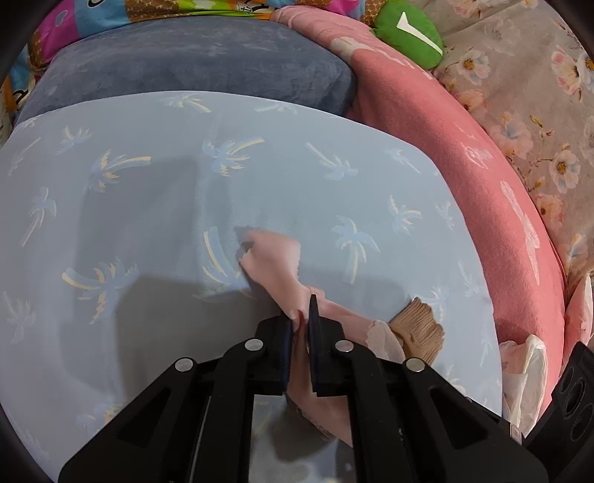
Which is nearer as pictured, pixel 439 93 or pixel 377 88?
pixel 377 88

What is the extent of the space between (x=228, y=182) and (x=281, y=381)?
0.127 meters

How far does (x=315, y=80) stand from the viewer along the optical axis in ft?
1.266

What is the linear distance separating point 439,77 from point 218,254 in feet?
3.856

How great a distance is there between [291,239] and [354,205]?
7.2cm

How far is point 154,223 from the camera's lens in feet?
0.383

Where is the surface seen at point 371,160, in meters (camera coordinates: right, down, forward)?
(0.073, -0.087, 0.223)

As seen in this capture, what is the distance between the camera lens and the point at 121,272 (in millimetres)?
98

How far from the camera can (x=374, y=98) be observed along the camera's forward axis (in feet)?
1.327

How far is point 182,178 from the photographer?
135 millimetres

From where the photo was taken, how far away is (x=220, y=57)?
0.850 ft

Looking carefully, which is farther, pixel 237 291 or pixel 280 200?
pixel 280 200

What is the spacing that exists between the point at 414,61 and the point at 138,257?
1111 mm

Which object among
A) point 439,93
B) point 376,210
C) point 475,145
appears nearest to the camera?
point 376,210

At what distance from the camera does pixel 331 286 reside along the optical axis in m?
0.143

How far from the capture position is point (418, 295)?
0.169 metres

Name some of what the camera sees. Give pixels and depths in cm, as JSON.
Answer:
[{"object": "pink blanket", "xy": [426, 123], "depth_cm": 33.5}, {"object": "pink rag", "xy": [274, 260], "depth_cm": 12.3}]

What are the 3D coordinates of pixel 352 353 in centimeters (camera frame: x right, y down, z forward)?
(1.7, 3.9, 7.2)
